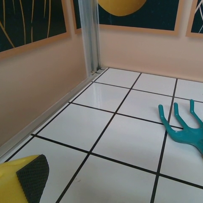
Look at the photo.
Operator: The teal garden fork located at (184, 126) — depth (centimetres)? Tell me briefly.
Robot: Close to 28.2 cm.
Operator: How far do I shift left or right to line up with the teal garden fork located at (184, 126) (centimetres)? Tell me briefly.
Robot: 9.6 cm right, roughly.
